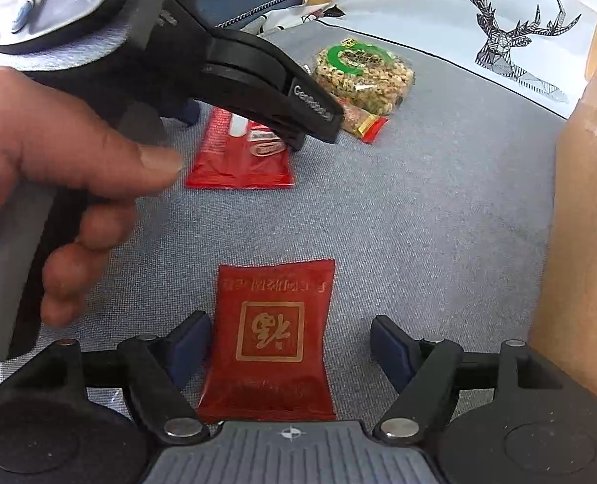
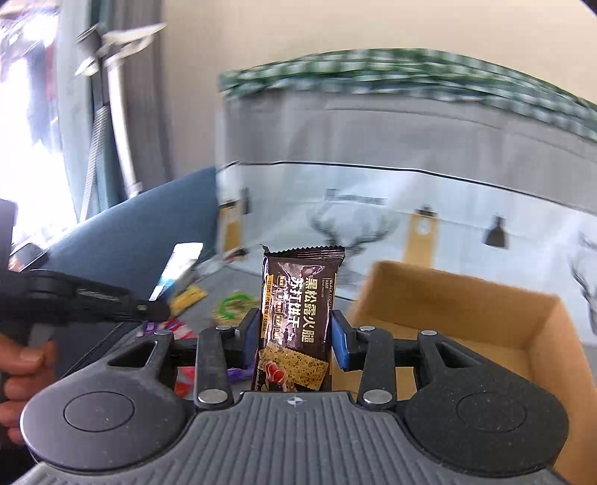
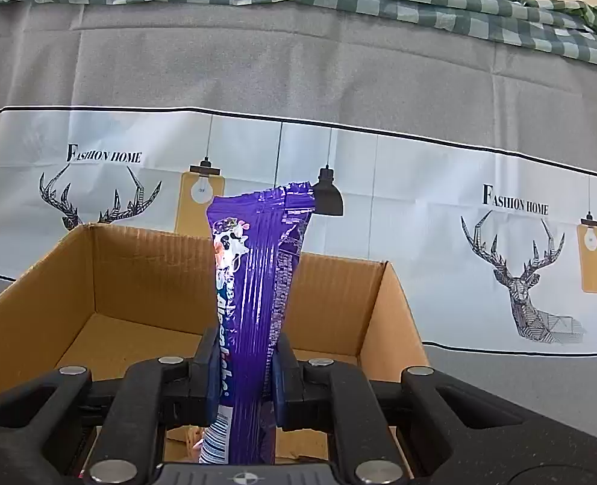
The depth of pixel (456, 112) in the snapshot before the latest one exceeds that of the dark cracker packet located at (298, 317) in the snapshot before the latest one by 32.5 centimeters.
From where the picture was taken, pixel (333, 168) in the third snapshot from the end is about 22.9 centimeters away.
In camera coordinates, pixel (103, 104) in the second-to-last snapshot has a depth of 58.1 centimeters.
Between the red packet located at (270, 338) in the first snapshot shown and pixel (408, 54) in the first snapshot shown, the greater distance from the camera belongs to pixel (408, 54) in the first snapshot shown.
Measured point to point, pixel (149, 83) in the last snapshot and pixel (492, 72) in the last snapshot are 51.6 centimeters apart.
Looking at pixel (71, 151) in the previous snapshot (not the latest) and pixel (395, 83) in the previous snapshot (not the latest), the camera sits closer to pixel (395, 83) in the previous snapshot (not the latest).
